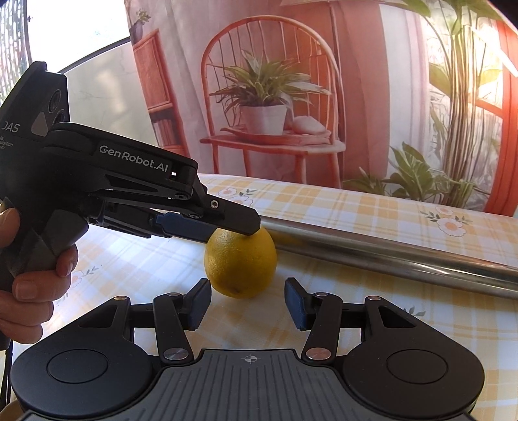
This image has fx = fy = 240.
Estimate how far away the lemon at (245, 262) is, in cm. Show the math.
Actual size ≈ 5.3 cm
Edges: (204, 264), (276, 261)
Apparent size = √((276 − 204)² + (264 − 261)²) = 72 px
Distance = focal length × actual size / apparent size = 240 × 5.3 / 72 = 17.7 cm
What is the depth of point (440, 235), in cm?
19.5
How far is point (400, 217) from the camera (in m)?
0.23
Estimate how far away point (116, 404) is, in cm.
3.6
